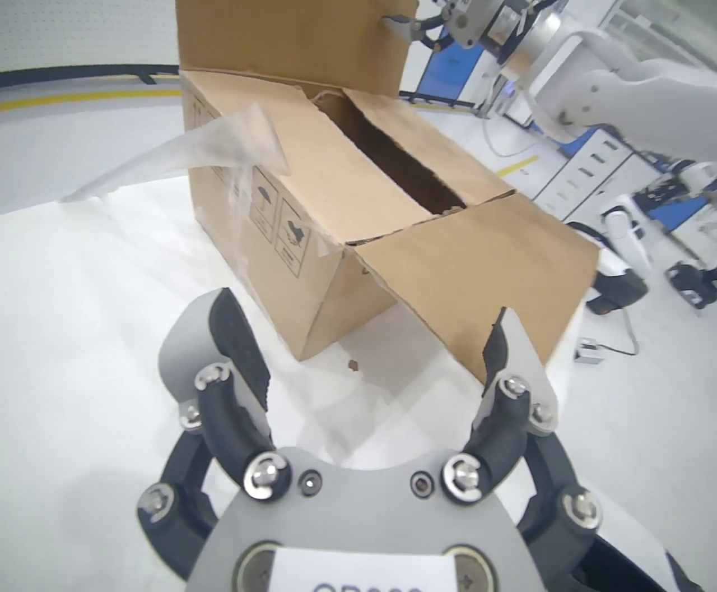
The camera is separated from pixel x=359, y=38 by 29.3 cm.
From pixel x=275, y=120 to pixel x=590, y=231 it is 237.0 cm.
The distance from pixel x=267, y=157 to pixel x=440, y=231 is 13.1 cm.
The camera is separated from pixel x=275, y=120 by 21.5 cm.
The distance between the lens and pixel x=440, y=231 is 19.8 cm.
